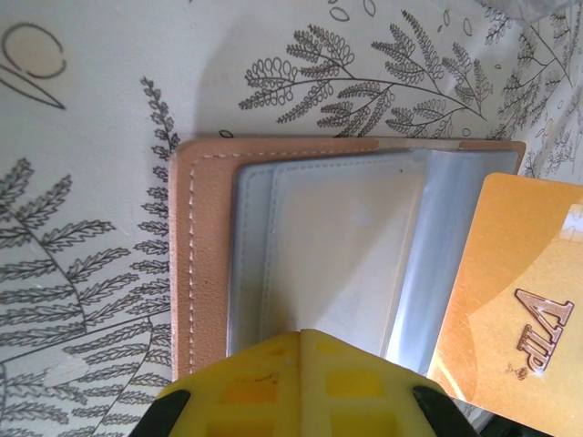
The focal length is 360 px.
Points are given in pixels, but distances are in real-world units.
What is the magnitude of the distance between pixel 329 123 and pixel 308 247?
32mm

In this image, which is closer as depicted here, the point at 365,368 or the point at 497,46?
the point at 365,368

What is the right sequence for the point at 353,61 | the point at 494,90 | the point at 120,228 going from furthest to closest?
the point at 494,90
the point at 353,61
the point at 120,228

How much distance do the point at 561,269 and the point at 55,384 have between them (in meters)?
0.133

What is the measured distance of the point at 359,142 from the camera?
0.094m

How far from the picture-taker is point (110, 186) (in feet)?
0.209

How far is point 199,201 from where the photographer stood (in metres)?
0.068

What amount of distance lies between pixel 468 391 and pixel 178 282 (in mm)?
112

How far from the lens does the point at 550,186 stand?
0.343 feet

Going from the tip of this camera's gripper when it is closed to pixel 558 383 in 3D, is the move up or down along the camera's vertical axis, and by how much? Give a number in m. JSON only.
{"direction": "down", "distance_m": 0.017}

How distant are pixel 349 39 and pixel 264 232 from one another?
52 mm

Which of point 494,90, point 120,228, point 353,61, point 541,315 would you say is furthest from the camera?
point 494,90

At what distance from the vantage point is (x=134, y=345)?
77mm

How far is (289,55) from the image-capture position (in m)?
0.077

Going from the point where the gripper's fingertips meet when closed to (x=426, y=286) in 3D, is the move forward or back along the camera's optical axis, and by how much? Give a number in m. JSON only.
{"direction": "forward", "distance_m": 0.036}

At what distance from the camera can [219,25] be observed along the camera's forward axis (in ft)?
0.218

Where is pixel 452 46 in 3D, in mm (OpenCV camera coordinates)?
(50, -55, 112)

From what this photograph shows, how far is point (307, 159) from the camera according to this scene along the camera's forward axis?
0.078 metres

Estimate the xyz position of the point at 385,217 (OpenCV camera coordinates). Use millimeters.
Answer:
(26, -1, 101)

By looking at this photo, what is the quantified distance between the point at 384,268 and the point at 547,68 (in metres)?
0.133

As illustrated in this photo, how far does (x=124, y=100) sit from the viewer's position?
0.061m

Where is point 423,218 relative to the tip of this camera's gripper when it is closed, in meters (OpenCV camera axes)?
(0.041, -0.035, 0.025)

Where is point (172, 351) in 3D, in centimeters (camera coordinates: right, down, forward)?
(-2.8, 3.0, 8.0)

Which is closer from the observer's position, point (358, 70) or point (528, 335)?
point (358, 70)

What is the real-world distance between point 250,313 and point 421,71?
0.283 ft

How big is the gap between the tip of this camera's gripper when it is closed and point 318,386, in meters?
0.029

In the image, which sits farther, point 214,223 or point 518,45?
point 518,45
